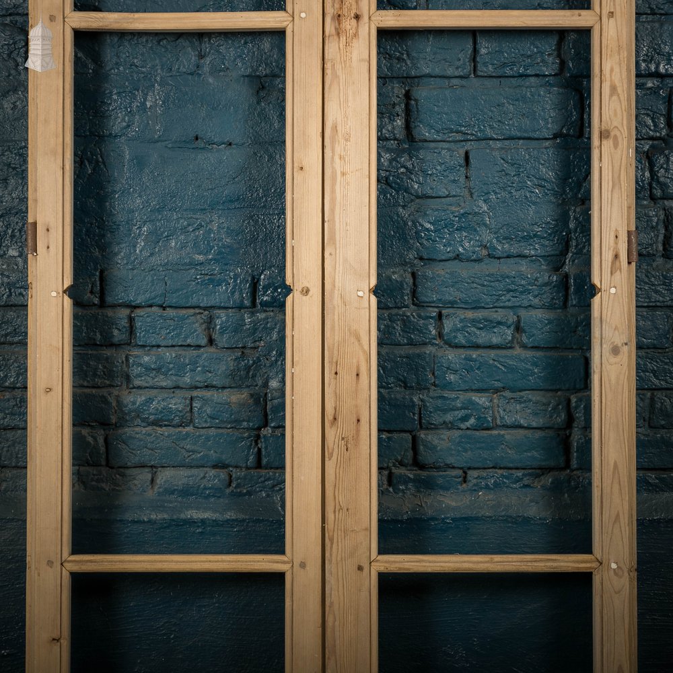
How long is the painted brick near (x=494, y=112), measured along its longest visible side? Tell me briefly.
=> close to 23 cm
